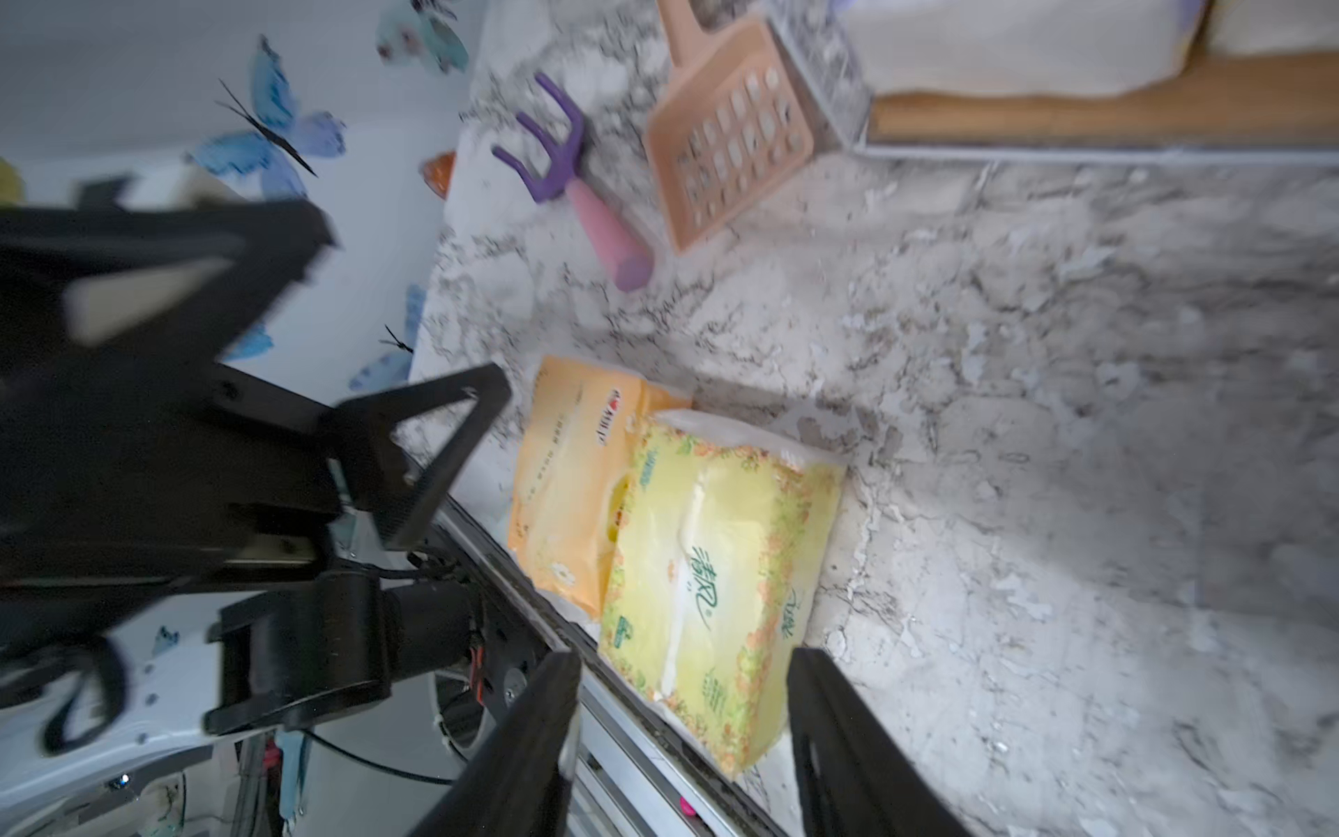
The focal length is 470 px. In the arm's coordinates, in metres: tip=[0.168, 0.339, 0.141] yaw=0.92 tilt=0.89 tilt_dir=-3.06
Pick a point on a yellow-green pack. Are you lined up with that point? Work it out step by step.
Yellow-green pack: pixel (717, 565)
Going straight down, the gripper lands at: (877, 587)
Error right in the picture ~ -0.049 m
Error up in the picture ~ 0.008 m
Picture right, in the arm's axes = (cos(yaw), sin(yaw)) = (cos(0.92), sin(0.92)) = (0.606, 0.796)
Picture up, in the arm's axes = (-sin(yaw), cos(yaw)) = (-0.796, 0.606)
Move = error right * picture right + error up * picture up = -0.049 * (0.606, 0.796) + 0.008 * (-0.796, 0.606) = (-0.036, -0.034) m
Target = tip + move = (0.168, 0.339) + (-0.036, -0.034) = (0.132, 0.305) m
Length of the move = sqrt((-0.036)**2 + (-0.034)**2) = 0.050 m
Lined up (within 0.02 m)? 0.050 >= 0.02, so no
